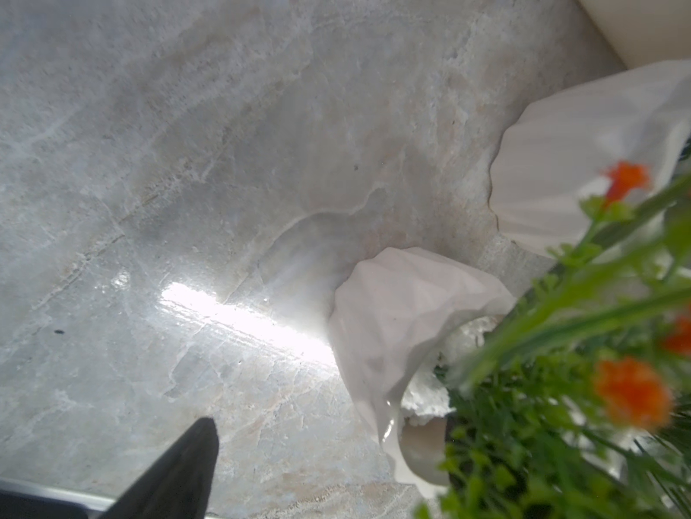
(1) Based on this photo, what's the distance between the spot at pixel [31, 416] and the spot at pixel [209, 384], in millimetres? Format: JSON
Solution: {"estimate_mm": 89}
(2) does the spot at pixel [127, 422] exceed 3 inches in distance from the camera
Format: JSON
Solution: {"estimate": true}
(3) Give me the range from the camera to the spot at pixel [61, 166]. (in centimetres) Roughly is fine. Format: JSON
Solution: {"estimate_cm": 12}
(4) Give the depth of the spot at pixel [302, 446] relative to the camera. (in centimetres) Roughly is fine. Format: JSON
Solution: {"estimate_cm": 19}
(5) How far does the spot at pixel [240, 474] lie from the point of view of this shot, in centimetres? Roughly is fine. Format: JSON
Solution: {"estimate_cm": 18}
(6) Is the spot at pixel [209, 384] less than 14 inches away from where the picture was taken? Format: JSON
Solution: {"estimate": true}
